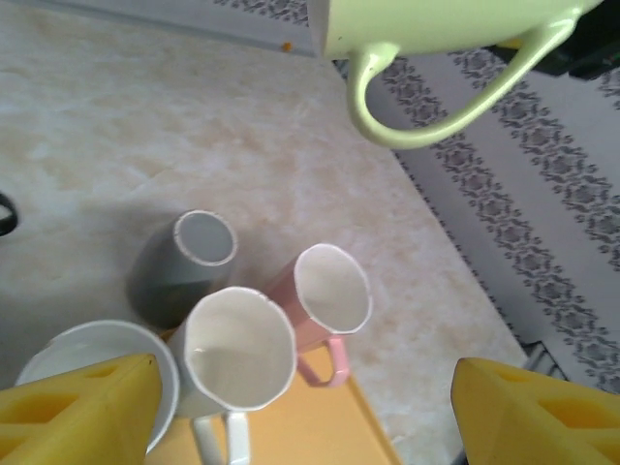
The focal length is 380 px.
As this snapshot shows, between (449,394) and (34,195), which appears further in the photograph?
(449,394)

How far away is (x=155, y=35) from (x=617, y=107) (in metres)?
0.698

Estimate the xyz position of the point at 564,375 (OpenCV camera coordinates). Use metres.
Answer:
(0.474, 0.254, 0.685)

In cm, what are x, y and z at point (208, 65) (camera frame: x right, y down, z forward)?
(-14.6, -26.3, 58.5)

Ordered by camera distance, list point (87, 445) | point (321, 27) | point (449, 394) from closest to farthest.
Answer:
point (87, 445), point (321, 27), point (449, 394)

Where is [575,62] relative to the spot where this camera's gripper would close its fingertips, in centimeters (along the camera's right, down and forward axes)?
(12.8, -11.6, 8.4)

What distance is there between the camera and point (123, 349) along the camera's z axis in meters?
0.236

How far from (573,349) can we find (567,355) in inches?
0.67

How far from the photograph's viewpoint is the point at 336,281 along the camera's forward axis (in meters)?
0.369

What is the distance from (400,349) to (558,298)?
1.217ft

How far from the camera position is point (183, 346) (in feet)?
0.775

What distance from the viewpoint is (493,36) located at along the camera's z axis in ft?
0.449

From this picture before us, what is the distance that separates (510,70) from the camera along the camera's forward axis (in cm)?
13.9

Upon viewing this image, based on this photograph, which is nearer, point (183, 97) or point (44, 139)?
point (44, 139)

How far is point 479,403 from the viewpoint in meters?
0.081

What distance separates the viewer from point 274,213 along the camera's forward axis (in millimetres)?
499

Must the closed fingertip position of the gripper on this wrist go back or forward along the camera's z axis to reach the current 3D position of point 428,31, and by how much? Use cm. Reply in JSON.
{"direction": "forward", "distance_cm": 3.3}

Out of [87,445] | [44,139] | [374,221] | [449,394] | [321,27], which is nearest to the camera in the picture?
[87,445]

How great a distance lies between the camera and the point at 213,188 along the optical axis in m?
0.465

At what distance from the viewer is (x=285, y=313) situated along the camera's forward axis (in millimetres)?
316

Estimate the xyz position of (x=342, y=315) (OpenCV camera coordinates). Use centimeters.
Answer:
(3.6, 7.4, 35.4)

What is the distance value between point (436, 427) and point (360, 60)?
464mm

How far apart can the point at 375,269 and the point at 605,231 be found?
0.390 metres

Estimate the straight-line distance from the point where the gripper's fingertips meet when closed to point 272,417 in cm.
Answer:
29.5

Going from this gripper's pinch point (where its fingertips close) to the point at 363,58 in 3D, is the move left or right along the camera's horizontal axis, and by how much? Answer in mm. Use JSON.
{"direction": "right", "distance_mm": 20}

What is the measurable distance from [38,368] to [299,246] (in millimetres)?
328
